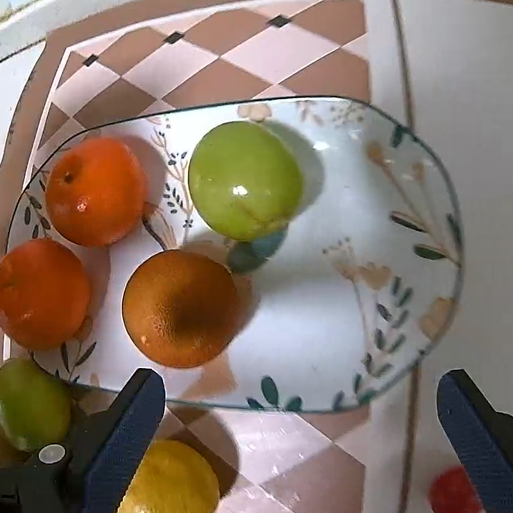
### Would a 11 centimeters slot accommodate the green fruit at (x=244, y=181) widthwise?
yes

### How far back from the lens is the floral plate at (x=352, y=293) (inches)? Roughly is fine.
The floral plate at (x=352, y=293) sits about 7 inches away.

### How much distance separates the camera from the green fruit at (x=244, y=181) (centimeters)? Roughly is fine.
The depth is 16 centimeters.

